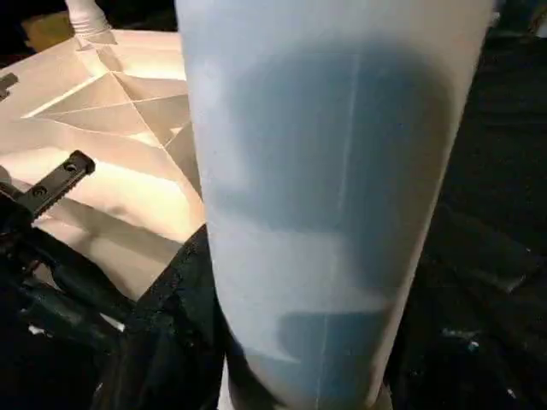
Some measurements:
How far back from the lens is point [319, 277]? I'd say 0.056 m.
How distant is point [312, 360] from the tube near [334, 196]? roughly 0.037 m
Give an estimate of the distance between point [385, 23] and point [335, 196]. 0.023 m
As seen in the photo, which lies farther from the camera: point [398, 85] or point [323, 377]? Point [323, 377] sits farther back.
